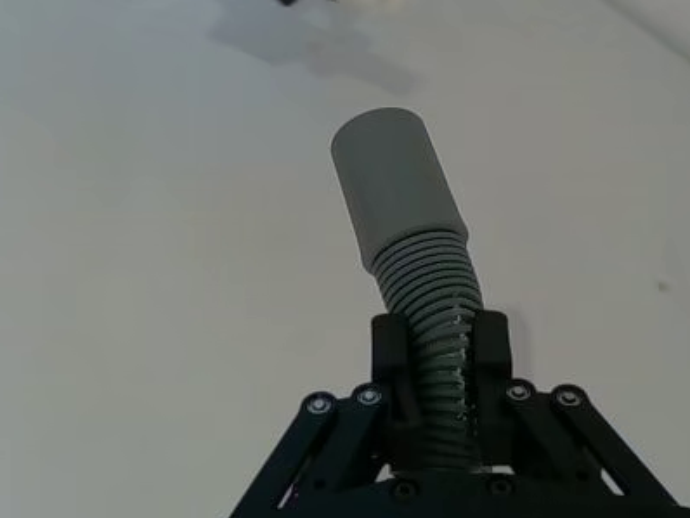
**Question:** Which of pixel column 543, row 330 and pixel column 37, row 51 is at the greater distance from the camera?
**Answer:** pixel column 37, row 51

**Question:** Which of pixel column 649, row 106 and pixel column 449, row 376 is at the greater distance from the camera?
**Answer:** pixel column 649, row 106

**Question:** Which of pixel column 659, row 238 and pixel column 77, row 484 is at the greater distance from the camera?
**Answer:** pixel column 659, row 238

**Question:** Taking 250mm as the threshold, is pixel column 685, row 73 beyond it from the camera?
**Answer:** Yes.

**Question:** What's the as-the-crow-flies distance from pixel column 543, row 330 to pixel column 77, row 484? [mm]
**Answer:** 203

